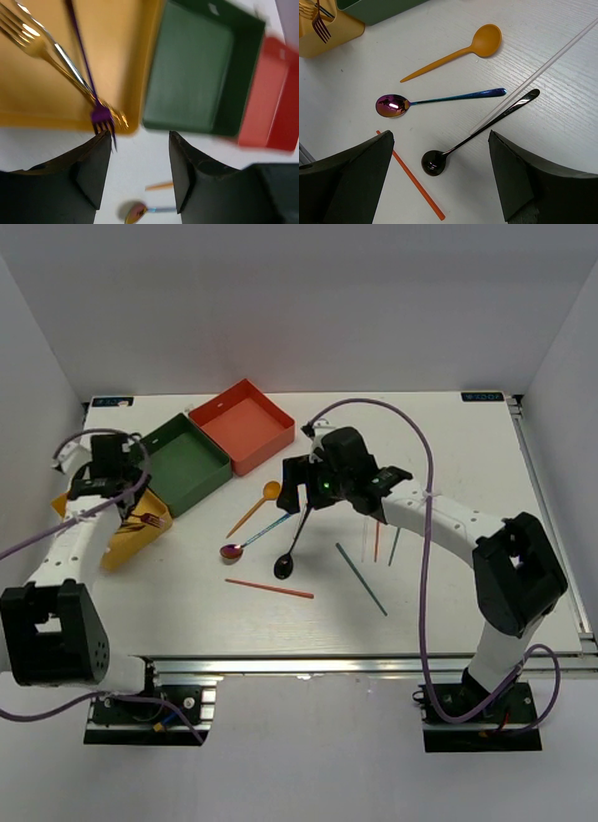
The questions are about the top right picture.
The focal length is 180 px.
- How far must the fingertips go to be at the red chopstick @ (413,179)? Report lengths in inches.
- Close to 7.4 in.
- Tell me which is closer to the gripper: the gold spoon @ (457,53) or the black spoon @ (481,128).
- Nearer: the black spoon
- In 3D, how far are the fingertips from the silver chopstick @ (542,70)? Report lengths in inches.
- About 6.6 in.
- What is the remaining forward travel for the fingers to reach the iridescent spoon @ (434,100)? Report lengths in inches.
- That'd be 4.7 in.
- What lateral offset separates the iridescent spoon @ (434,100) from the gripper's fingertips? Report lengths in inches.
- Close to 0.7 in to the left.
